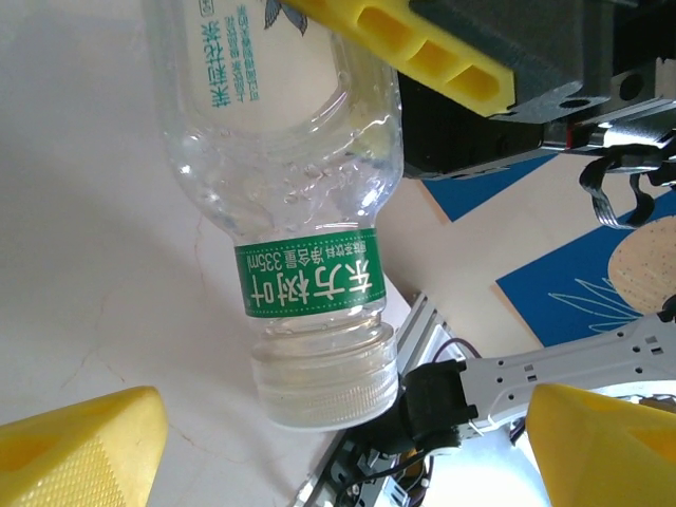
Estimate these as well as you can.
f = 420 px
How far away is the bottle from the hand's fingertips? The gap is 6.6 cm.
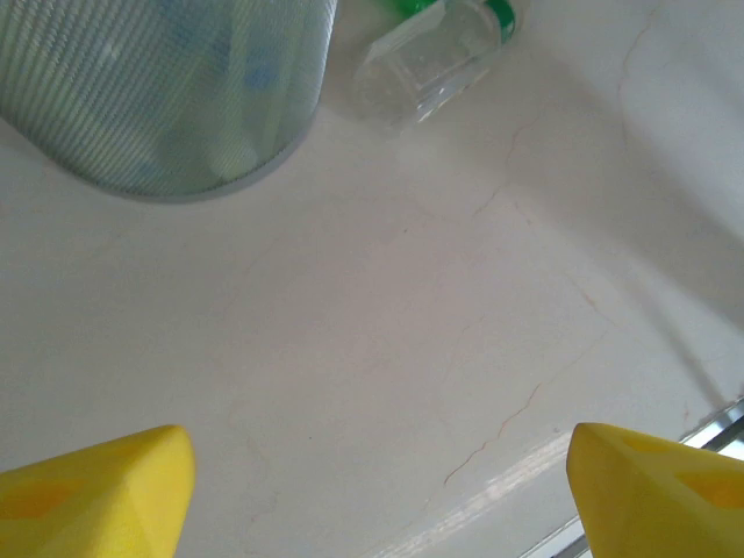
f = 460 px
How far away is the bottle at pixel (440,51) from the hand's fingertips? The gap is 36.7 cm.
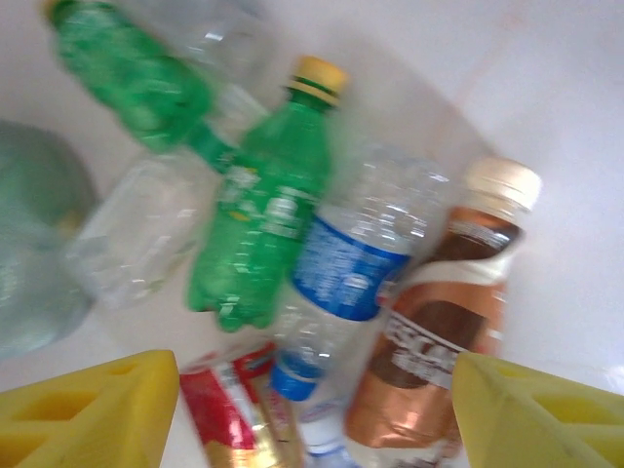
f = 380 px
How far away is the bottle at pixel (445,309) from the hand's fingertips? The gap is 10.1 cm.
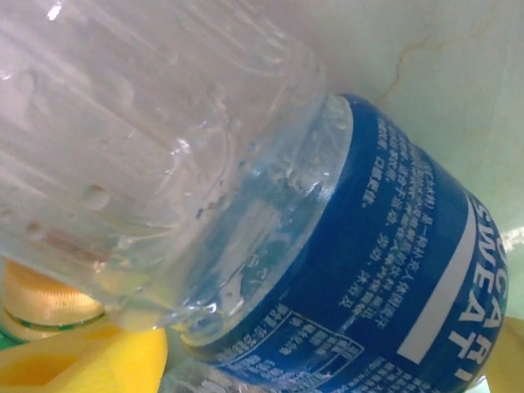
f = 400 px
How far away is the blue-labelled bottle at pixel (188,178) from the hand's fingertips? The gap is 4.9 cm.
